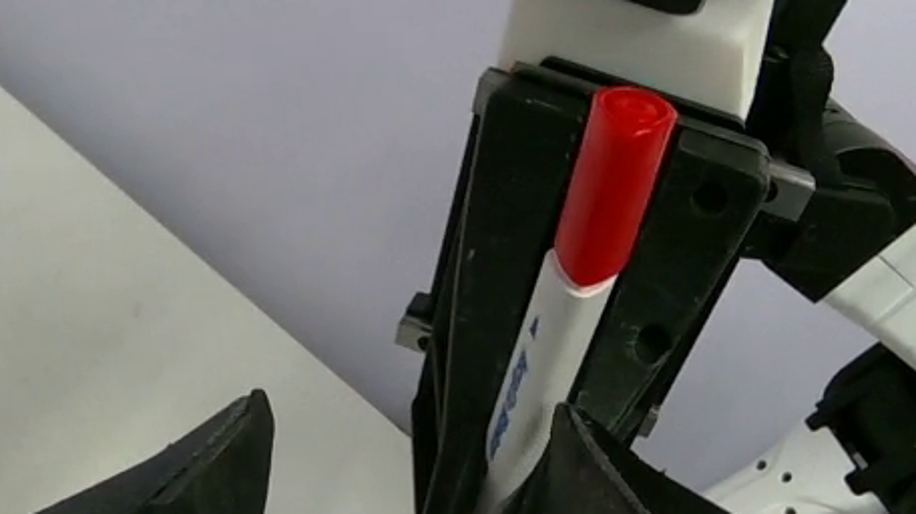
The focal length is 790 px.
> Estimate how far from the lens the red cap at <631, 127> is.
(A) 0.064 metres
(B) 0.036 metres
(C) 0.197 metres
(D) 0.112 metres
D
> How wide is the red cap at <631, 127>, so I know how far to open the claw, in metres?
0.012 metres
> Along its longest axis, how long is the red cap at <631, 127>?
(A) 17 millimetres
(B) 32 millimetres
B
